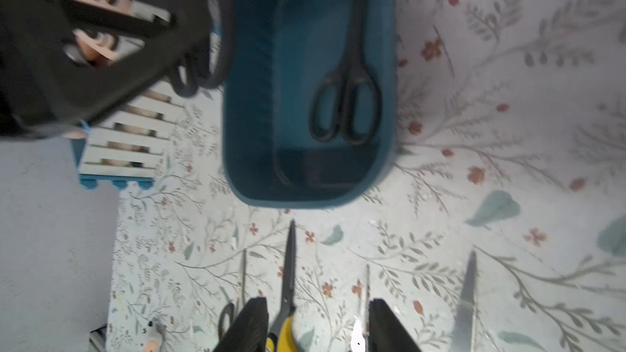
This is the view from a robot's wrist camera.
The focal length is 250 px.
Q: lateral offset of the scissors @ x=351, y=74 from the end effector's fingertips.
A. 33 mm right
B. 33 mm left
A
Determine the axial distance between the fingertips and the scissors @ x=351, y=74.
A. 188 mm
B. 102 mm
A
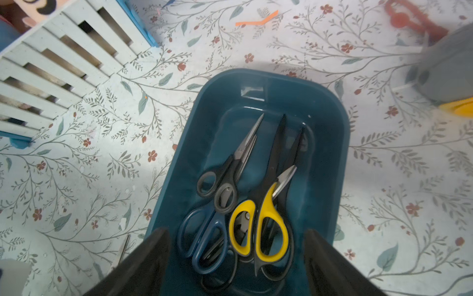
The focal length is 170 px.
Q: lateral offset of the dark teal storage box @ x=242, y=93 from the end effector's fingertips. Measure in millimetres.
9 mm right.
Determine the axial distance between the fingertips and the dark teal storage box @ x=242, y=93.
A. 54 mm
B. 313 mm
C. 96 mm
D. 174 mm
D
